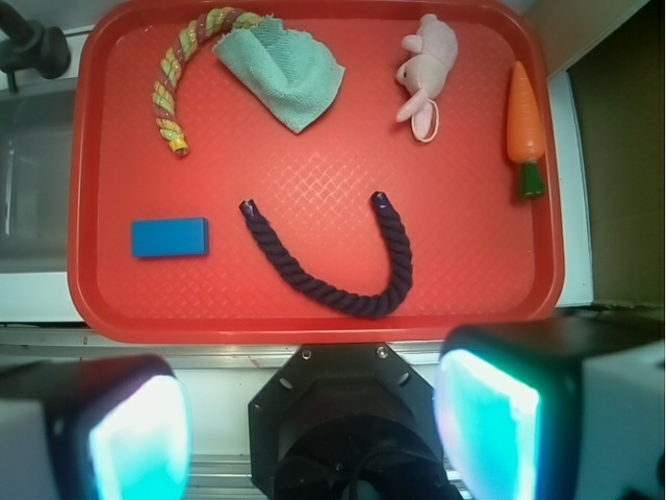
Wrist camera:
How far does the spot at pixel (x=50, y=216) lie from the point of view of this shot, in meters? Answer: 0.290 meters.
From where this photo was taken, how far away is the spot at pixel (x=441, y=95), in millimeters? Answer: 294 millimeters.
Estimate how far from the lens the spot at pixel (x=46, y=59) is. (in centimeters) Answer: 27.7 centimeters.
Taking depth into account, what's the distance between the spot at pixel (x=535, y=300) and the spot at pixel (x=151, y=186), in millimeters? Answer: 338 millimeters.
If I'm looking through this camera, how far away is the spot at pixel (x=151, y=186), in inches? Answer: 11.3 inches.
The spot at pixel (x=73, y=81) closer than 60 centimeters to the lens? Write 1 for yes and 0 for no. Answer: 1
